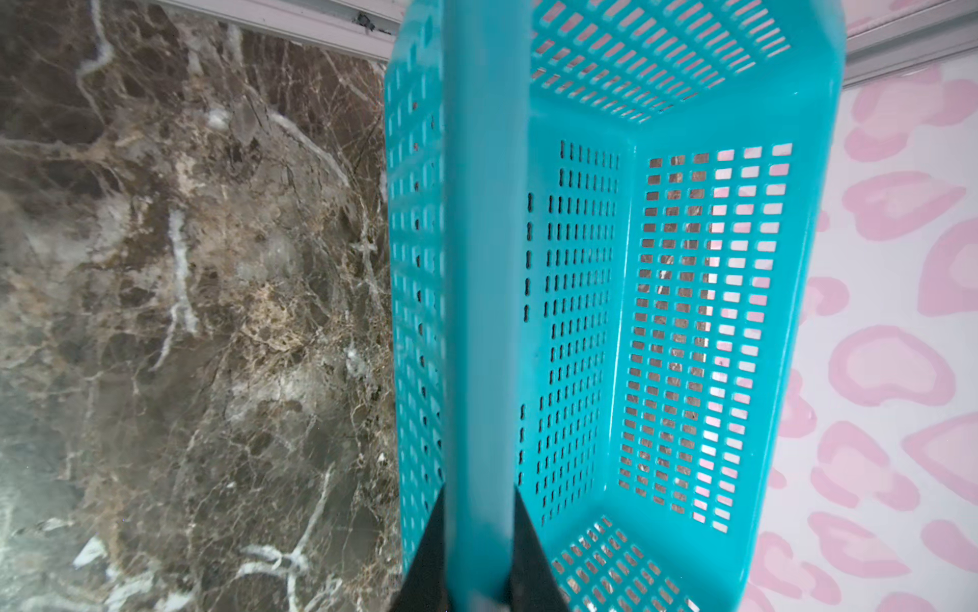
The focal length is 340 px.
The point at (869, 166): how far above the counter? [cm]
10.3
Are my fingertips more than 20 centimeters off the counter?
no
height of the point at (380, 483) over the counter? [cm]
0.0
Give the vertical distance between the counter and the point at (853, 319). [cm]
10.5
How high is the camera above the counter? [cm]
18.6
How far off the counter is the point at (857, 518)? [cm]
12.2
